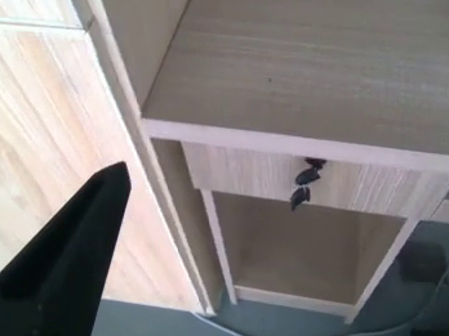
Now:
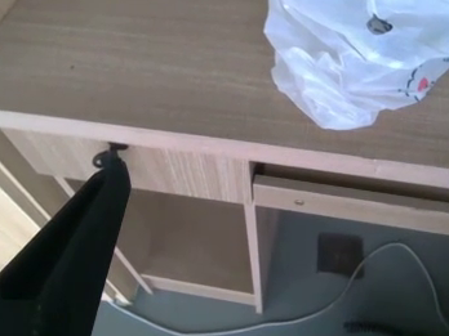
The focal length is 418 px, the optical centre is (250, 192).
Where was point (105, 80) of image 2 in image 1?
[310, 94]
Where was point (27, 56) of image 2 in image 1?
[218, 67]
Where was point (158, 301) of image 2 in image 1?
[243, 312]
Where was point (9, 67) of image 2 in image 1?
[203, 80]
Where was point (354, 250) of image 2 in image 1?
[438, 259]
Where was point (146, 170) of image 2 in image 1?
[330, 185]
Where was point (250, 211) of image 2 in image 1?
[411, 226]
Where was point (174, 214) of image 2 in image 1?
[261, 223]
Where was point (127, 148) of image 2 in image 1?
[324, 164]
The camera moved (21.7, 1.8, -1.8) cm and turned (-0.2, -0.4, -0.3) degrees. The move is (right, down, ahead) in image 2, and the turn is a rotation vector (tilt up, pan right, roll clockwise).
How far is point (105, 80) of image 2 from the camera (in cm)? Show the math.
In image 1: (310, 94)
Lens distortion: small
Corrected for the turn = (310, 94) rotated by (0.2, 0.4, 0.3) degrees = (314, 93)
Parallax in x = 314 − 105 = 209 px
Pixels from centre = 314 − 250 = 64 px
Depth = (focal length × move right − pixels from centre × move ahead) ÷ parallax = (418 × 21.7 − 64 × (-1.8)) ÷ 209 = (9070.6 − (-115.2)) ÷ 209 = 9185.8 ÷ 209 = 44.0 cm
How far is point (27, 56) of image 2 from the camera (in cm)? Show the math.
In image 1: (218, 67)
Lens distortion: small
Corrected for the turn = (218, 67) rotated by (0.2, 0.4, 0.3) degrees = (222, 65)
Parallax in x = 222 − 27 = 195 px
Pixels from centre = 222 − 250 = -28 px
Depth = (focal length × move right − pixels from centre × move ahead) ÷ parallax = (418 × 21.7 − (-28) × (-1.8)) ÷ 195 = (9070.6 − 50.4) ÷ 195 = 9020.2 ÷ 195 = 46.3 cm
